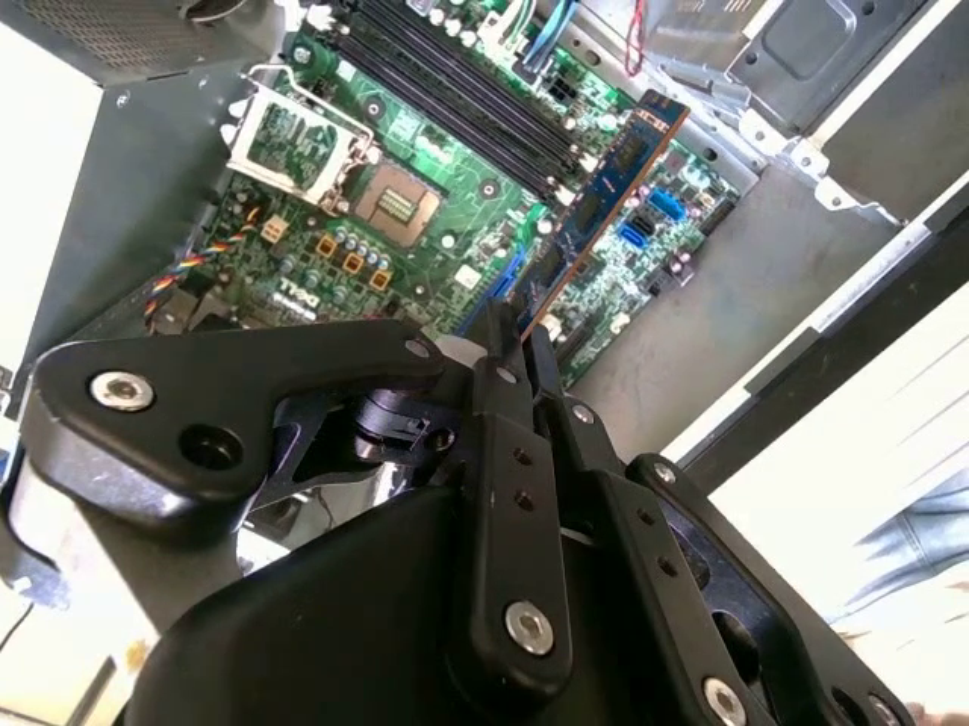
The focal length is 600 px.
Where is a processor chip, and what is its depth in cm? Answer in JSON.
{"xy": [398, 204], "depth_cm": 34.5}
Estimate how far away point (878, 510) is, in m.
0.510
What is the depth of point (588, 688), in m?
0.066
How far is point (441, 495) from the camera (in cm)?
8.6
